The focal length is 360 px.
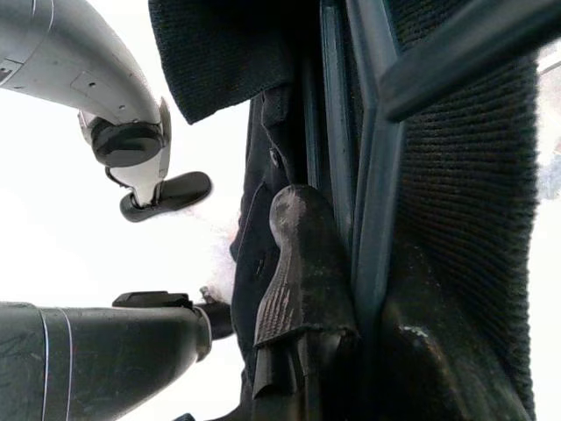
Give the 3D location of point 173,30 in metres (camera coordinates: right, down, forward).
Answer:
(-0.026, -0.042, 0.084)

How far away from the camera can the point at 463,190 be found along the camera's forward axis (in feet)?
0.217

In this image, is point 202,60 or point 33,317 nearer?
point 202,60

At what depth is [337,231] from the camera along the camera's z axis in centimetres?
7.7

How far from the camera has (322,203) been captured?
0.087 m

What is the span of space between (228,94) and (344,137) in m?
0.041

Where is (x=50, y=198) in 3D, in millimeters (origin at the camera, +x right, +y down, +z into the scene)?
(-462, -17, 692)

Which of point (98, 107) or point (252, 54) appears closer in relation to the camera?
point (252, 54)

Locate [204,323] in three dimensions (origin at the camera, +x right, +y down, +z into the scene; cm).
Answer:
(-8.3, 12.4, 37.2)

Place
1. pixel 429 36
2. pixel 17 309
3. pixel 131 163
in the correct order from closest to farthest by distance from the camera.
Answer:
pixel 429 36 < pixel 17 309 < pixel 131 163

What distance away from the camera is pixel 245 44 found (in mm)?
95

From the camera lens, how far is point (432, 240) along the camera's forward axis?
70mm

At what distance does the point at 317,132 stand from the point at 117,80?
273 millimetres

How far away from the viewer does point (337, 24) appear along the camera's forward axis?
0.275 feet

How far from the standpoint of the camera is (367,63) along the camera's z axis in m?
0.061

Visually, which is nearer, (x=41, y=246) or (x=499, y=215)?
(x=499, y=215)

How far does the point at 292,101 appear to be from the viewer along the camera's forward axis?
0.107 m

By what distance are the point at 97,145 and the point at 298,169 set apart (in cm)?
31.5

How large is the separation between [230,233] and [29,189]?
416 millimetres

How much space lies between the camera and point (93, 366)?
21.0 cm

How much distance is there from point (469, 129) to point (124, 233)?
2.306 feet

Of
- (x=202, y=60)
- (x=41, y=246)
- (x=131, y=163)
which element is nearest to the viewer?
(x=202, y=60)

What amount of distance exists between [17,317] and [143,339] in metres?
0.088
